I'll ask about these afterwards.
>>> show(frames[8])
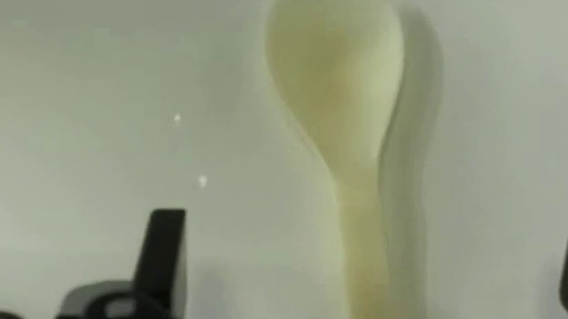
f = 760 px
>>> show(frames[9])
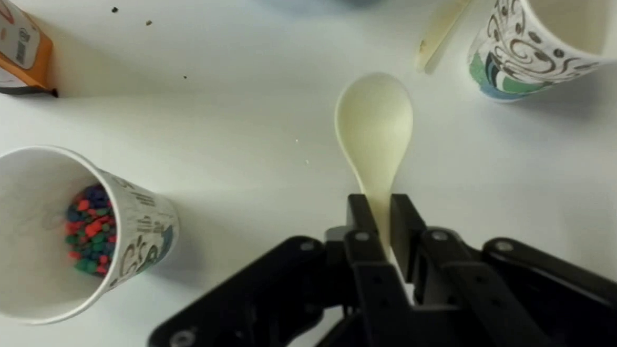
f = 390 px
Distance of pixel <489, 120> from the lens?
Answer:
~303 millimeters
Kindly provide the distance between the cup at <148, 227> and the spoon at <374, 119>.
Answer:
~147 millimeters
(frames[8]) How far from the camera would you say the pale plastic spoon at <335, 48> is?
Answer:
~203 millimeters
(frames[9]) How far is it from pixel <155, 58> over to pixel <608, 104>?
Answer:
~360 millimeters
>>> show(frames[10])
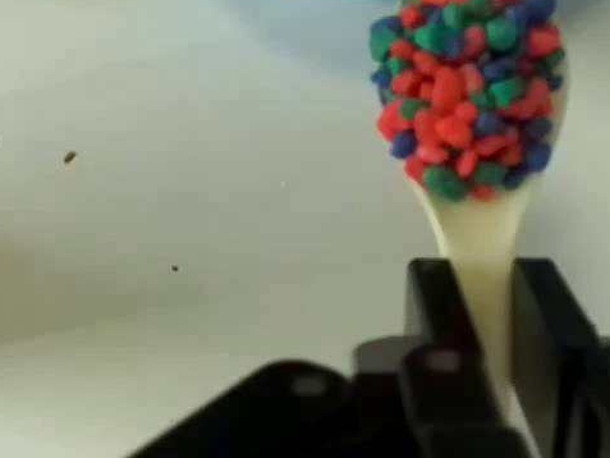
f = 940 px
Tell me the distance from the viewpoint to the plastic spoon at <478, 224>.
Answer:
~166 millimeters
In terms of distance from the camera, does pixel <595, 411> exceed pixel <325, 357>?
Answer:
No
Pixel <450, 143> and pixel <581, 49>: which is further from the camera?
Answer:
Pixel <581, 49>
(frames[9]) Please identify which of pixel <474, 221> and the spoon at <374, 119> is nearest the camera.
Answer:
The spoon at <374, 119>
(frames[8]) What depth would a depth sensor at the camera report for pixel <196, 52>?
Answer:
~204 millimeters
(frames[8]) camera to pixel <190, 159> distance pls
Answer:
~199 millimeters
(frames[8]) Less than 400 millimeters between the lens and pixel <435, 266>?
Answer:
Yes
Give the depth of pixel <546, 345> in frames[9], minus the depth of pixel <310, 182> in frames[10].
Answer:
-253 millimeters
